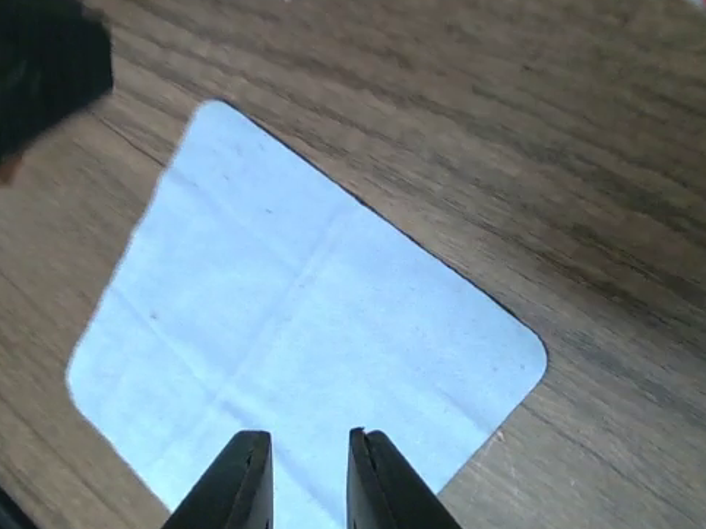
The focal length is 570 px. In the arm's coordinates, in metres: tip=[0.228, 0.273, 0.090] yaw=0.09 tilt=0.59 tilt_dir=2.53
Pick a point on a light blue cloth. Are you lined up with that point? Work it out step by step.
Light blue cloth: at (268, 306)
Where the gripper would land: (432, 362)
Gap right in the picture ≈ -0.055 m
Gap up in the picture ≈ 0.013 m
Picture right, in the arm's axes = (cos(yaw), sin(yaw)) = (cos(0.09), sin(0.09)) = (0.996, 0.090)
Picture up, in the arm's axes = (-sin(yaw), cos(yaw)) = (-0.090, 0.996)
Move = gap right × picture right + gap up × picture up = -0.055 × (0.996, 0.090) + 0.013 × (-0.090, 0.996) = (-0.056, 0.008) m
New position = tip + move = (0.228, 0.273) + (-0.056, 0.008) = (0.172, 0.281) m
Length of the move = √((-0.056)² + 0.008²) = 0.057 m
Lined up (within 0.02 m)? 0.057 ≥ 0.02, so no
